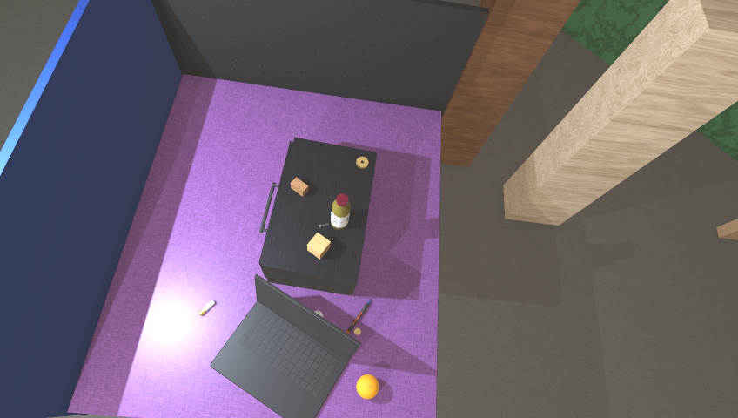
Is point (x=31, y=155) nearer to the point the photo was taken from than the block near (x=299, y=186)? yes
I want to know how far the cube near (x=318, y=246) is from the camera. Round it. about 109 cm
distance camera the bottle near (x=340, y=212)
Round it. about 106 cm
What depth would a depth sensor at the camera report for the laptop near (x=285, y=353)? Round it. about 117 cm
